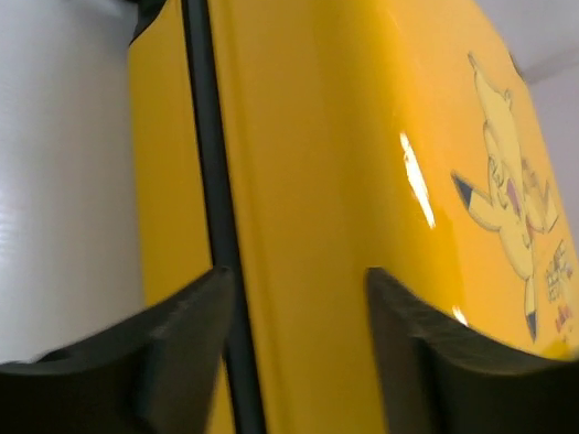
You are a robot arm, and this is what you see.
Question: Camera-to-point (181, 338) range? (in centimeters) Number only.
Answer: 10.0

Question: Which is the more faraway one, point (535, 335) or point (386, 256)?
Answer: point (535, 335)

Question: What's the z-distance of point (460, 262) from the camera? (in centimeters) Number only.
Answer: 18.9

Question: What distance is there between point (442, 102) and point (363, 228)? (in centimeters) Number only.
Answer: 9.6

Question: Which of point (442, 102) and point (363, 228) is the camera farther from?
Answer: point (442, 102)

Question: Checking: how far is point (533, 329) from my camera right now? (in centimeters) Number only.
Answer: 24.6

